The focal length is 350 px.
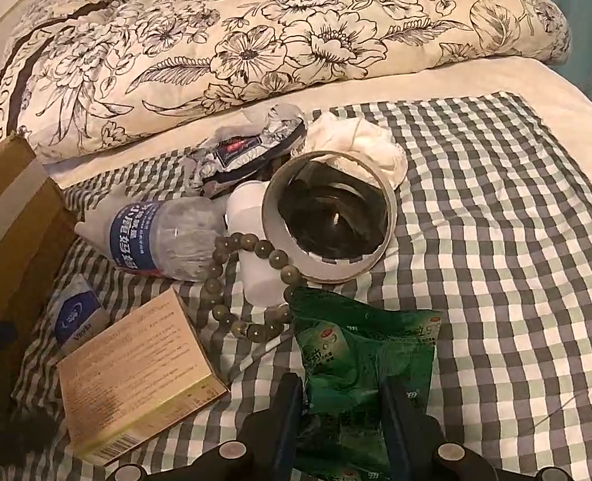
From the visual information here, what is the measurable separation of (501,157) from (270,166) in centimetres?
19.7

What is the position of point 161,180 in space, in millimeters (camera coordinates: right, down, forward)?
(-163, -76, 400)

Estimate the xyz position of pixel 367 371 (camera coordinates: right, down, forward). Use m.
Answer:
(0.026, 0.048, 0.121)

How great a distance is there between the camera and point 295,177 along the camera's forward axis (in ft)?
0.766

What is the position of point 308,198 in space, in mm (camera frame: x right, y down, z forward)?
(8, -28, 236)

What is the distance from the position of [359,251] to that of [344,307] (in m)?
0.103

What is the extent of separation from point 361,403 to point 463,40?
508mm

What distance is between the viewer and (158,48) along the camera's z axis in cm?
43.7

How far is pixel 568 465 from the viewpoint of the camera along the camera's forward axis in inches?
4.17

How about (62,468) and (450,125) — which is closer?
(62,468)

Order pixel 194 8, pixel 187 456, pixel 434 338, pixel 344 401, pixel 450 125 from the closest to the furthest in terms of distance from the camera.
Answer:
pixel 344 401 → pixel 434 338 → pixel 187 456 → pixel 450 125 → pixel 194 8

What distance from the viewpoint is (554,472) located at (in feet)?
0.158

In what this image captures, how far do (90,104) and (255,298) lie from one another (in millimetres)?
461

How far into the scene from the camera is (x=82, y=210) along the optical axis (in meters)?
0.397

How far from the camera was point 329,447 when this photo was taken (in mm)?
108

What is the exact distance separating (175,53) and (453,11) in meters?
0.400

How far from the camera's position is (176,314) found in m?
0.202

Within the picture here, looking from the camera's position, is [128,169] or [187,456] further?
[128,169]

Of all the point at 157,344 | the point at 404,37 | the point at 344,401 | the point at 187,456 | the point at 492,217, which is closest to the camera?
the point at 344,401

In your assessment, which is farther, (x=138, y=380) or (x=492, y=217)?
(x=492, y=217)

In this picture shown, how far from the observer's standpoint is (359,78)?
45.9 cm

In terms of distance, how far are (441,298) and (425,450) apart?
141 mm

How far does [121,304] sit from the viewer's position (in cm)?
27.2
